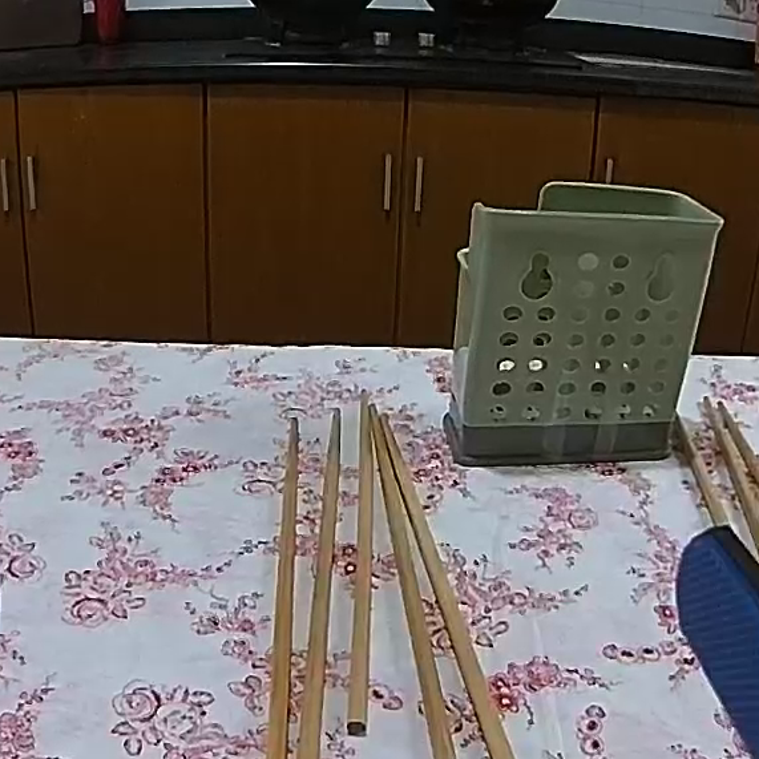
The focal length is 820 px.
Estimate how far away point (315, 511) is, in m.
0.394
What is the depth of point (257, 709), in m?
0.271
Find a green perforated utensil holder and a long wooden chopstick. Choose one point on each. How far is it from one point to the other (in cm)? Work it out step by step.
Green perforated utensil holder: pixel (580, 298), depth ≈ 40.5 cm
Long wooden chopstick: pixel (410, 496), depth ≈ 39.8 cm
Offset across the image ≈ 13.1 cm
Depth offset = 40.5 - 39.8 = 0.7 cm
Straight-line distance = √(offset across the image² + depth offset²) = √(13.1² + 0.7²) = 13.1 cm
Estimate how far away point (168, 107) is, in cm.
150.6
